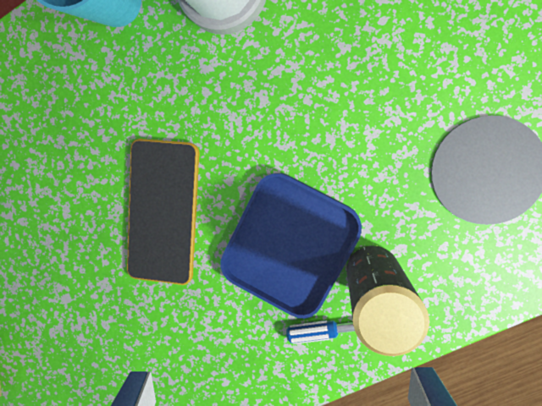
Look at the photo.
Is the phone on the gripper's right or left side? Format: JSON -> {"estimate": "left"}
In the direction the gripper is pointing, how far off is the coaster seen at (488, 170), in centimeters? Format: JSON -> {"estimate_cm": 28.6}
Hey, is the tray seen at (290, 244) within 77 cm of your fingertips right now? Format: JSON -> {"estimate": true}
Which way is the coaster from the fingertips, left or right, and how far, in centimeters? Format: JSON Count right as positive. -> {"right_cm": 20.2}
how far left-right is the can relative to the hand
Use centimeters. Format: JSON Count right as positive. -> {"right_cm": 7.7}
